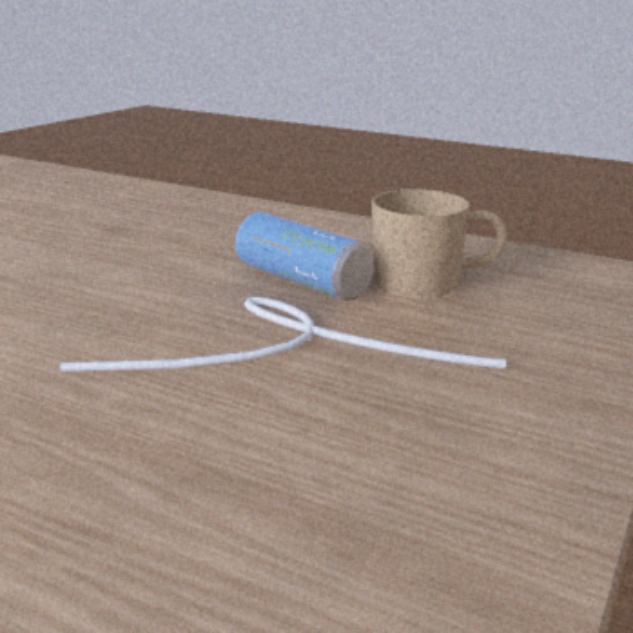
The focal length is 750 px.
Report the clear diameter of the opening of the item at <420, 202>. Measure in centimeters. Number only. 8.3
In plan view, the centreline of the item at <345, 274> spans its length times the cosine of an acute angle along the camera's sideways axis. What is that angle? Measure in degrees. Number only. 44
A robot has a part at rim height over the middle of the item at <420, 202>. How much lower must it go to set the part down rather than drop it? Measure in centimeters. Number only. 7.3
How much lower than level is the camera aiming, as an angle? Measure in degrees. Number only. 25
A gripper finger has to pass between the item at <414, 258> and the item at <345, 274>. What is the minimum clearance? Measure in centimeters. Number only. 0.7
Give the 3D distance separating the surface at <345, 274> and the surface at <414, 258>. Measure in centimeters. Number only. 6.3
